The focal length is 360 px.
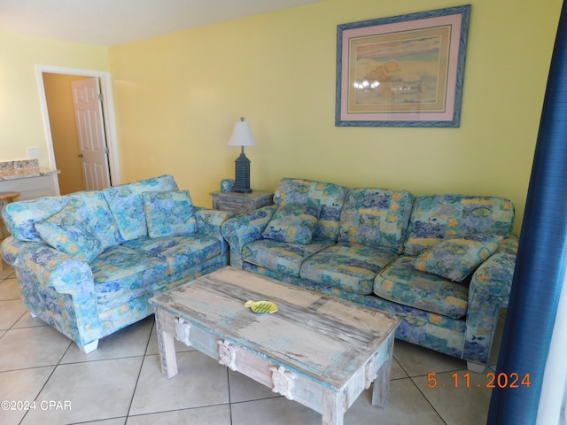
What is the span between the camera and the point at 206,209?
3.27 meters

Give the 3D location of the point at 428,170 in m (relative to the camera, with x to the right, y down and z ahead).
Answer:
(1.17, -0.34, 2.95)

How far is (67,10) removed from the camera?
3385mm

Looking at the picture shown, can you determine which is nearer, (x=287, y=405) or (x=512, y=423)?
(x=512, y=423)

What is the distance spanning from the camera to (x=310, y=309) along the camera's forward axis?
1.82 metres

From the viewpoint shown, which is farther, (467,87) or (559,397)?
(467,87)

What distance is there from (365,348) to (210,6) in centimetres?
320

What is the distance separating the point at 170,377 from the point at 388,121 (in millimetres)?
2454

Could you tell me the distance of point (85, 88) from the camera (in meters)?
5.25

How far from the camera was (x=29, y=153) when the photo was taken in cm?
450

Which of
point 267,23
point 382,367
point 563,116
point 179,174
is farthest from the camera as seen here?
point 179,174

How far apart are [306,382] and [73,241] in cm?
182

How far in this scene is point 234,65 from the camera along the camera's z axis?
3867mm

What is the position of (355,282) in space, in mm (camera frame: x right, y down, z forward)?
(460, 449, 2326)

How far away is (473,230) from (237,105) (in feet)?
8.66

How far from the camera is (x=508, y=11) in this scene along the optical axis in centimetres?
248

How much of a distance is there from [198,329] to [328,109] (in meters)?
2.32

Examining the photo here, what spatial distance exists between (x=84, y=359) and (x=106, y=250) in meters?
0.83

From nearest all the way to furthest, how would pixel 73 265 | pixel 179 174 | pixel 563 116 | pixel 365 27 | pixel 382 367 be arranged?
pixel 563 116 < pixel 382 367 < pixel 73 265 < pixel 365 27 < pixel 179 174

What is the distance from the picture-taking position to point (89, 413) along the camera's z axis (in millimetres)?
1816

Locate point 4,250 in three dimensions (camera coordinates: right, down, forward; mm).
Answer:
(-1849, 250, 2422)

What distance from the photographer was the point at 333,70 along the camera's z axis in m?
3.24

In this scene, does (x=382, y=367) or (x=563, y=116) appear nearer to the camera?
(x=563, y=116)
